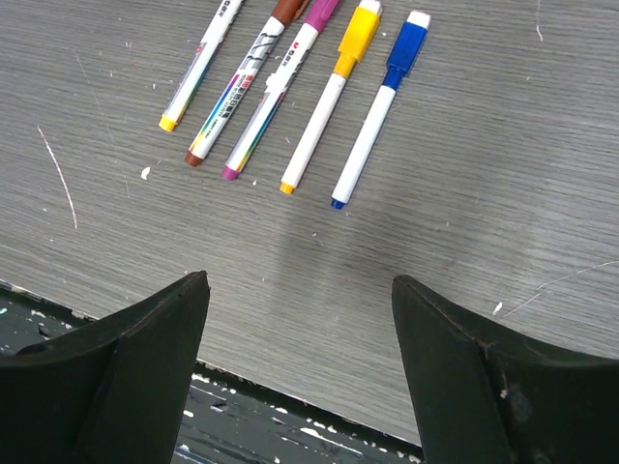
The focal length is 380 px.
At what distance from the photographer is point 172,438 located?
111mm

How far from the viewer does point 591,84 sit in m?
0.187

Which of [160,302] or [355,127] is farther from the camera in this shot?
[355,127]

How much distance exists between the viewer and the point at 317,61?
0.220 metres

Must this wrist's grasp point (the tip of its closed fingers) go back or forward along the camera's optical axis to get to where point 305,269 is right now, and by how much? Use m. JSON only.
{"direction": "forward", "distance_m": 0.086}

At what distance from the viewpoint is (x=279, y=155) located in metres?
0.232

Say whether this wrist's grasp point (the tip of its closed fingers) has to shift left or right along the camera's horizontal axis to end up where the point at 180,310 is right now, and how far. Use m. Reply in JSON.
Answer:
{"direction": "left", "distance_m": 0.036}

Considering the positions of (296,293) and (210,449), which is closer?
(296,293)

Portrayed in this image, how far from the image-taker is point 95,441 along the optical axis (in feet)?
0.235

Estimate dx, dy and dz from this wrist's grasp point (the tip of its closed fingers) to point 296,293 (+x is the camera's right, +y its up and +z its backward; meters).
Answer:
(-0.003, -0.018, -0.089)

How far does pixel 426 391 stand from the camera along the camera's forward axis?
0.357ft

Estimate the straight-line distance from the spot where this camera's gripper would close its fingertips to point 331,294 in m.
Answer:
0.087

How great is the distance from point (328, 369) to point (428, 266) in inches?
3.53

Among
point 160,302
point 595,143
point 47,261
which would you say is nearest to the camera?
point 160,302

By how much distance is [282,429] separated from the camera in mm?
250

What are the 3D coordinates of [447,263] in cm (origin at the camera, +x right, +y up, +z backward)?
(8.0, -1.5, -21.3)

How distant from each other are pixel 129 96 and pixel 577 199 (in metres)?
0.276

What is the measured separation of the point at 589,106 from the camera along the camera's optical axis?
0.618 feet

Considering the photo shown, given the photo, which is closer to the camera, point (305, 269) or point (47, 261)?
point (305, 269)

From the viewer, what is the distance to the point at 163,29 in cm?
24.2

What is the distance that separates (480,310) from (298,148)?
138 millimetres

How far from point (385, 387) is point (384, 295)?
5.7 centimetres

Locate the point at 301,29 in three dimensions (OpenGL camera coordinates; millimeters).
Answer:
(-2, 116, -212)

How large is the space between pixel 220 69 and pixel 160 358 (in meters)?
0.192

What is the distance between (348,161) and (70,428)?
17.9 cm

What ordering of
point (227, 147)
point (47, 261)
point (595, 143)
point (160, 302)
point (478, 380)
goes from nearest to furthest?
1. point (478, 380)
2. point (160, 302)
3. point (595, 143)
4. point (227, 147)
5. point (47, 261)

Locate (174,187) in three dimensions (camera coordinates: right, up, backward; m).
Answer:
(-0.086, 0.033, -0.252)
